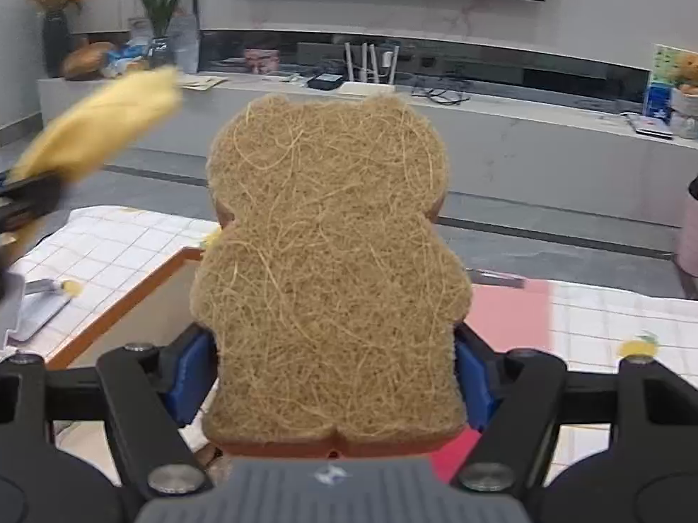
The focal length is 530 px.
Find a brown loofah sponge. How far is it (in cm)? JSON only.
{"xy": [332, 296], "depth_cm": 11.0}
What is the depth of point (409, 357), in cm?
10.4
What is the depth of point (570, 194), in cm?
165.9
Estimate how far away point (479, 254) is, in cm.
146.8
